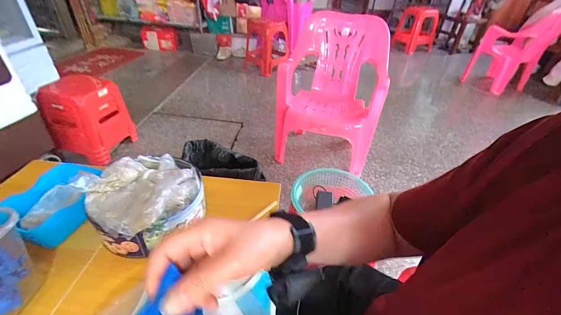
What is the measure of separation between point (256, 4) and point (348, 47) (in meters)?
1.039

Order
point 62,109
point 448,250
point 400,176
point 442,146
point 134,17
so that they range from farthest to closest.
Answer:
point 134,17
point 442,146
point 400,176
point 62,109
point 448,250

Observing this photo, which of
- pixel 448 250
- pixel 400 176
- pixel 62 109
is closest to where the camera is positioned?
pixel 448 250

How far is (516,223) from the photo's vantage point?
0.213 m

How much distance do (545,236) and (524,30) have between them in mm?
2464

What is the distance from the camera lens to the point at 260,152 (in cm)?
144.7

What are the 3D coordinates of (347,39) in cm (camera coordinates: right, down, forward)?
(33.1, -58.4, 135.3)

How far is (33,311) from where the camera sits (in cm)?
38.2

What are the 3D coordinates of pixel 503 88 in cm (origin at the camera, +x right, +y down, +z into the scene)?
(167.5, -51.7, 205.5)

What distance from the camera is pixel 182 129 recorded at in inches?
60.59

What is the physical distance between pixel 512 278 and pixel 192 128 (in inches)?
59.87

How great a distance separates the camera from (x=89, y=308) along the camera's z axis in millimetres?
388

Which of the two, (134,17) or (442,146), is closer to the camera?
(442,146)

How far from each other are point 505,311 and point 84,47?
2.788 metres

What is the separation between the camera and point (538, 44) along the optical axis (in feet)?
6.199

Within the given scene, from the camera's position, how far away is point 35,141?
1.074 meters

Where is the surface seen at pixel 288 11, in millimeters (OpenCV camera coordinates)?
(55, -973, 1820)

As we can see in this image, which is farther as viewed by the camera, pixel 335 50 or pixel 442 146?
pixel 442 146

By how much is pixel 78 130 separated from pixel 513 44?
2.735 meters

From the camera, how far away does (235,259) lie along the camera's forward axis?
24.7 centimetres

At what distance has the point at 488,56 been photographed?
2046mm

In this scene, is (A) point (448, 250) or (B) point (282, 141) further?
(B) point (282, 141)

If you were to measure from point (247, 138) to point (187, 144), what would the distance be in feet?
1.966
